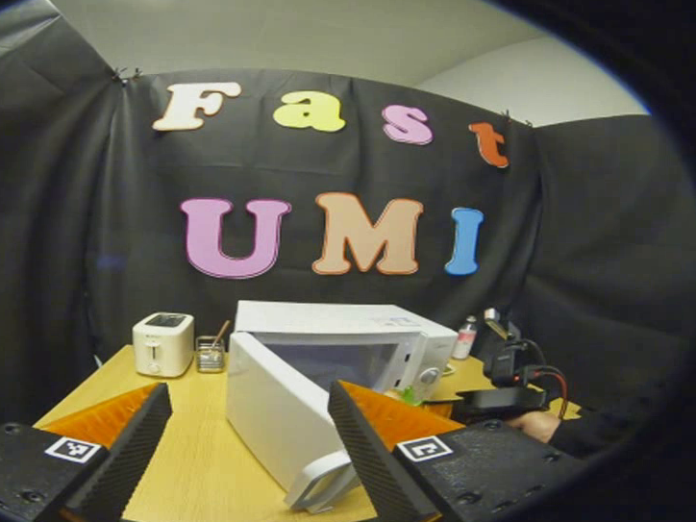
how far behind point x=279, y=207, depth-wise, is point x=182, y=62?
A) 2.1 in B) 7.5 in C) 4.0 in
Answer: B)
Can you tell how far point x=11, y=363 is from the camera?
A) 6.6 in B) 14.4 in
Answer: B)
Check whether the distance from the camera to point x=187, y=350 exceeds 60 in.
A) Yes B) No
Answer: B)
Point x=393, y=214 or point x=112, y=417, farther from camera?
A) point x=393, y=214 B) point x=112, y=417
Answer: A)
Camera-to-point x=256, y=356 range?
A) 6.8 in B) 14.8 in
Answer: B)
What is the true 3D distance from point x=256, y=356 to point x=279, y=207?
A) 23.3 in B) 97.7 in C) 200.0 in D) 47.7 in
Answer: A)
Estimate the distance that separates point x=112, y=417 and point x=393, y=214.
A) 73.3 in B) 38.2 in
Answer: B)
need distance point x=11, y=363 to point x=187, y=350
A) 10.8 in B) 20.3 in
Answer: B)
